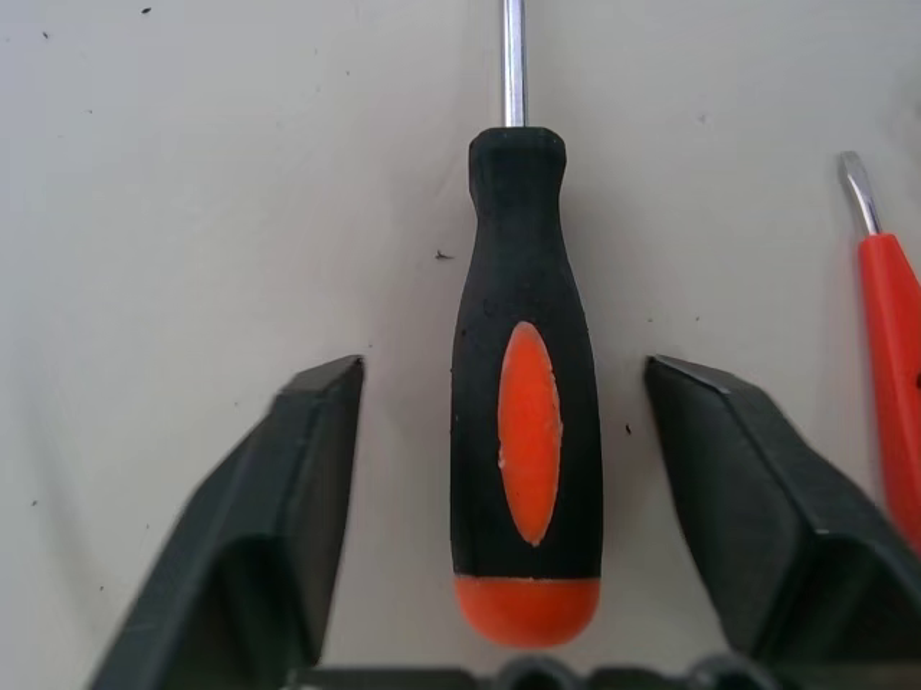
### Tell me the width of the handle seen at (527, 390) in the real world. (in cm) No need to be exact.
2 cm

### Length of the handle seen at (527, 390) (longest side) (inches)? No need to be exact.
3 in

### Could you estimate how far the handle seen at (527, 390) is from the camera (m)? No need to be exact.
0.08 m

